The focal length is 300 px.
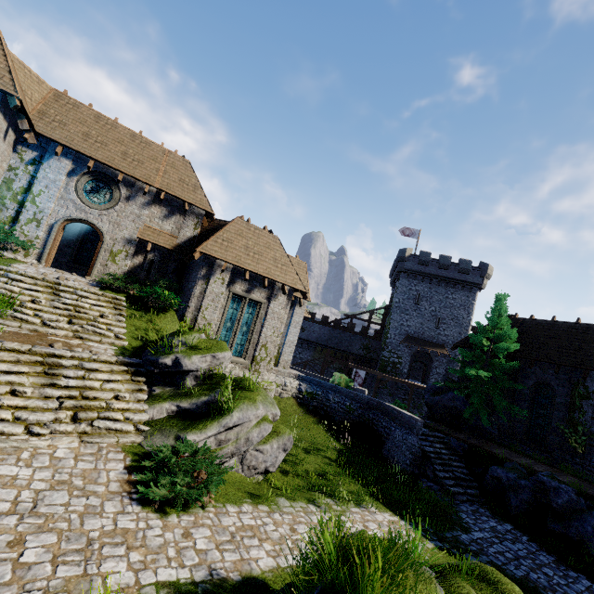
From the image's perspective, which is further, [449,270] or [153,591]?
[449,270]

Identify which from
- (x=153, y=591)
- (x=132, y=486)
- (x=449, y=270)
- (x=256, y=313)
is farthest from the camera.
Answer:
(x=449, y=270)

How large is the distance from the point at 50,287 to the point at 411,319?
3751 centimetres

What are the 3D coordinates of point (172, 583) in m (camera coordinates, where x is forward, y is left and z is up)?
(4.94, 2.08, -4.76)

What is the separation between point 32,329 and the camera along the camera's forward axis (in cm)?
979

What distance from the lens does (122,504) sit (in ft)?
20.7

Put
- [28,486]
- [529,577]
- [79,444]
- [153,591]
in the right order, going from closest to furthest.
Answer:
[153,591]
[28,486]
[79,444]
[529,577]

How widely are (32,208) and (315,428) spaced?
1825cm

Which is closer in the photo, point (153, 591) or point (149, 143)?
point (153, 591)

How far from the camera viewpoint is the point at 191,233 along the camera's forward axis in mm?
18047

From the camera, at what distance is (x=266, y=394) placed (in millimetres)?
11500

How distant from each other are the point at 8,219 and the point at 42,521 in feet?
47.8

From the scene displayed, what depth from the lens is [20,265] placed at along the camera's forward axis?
40.4 feet

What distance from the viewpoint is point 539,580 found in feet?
29.7

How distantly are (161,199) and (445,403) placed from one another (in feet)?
72.5

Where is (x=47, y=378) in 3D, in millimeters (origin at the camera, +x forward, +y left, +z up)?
(8234, 6909, -2252)

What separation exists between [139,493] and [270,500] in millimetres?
3574

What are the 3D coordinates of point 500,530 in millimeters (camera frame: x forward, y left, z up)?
(11625, -7974, -9137)

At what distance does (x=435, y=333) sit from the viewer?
127 ft

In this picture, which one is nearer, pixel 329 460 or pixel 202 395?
pixel 202 395

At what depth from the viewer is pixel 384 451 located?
16.3 meters

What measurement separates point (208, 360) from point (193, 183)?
41.3 ft

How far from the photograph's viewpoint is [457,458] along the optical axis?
1563 cm
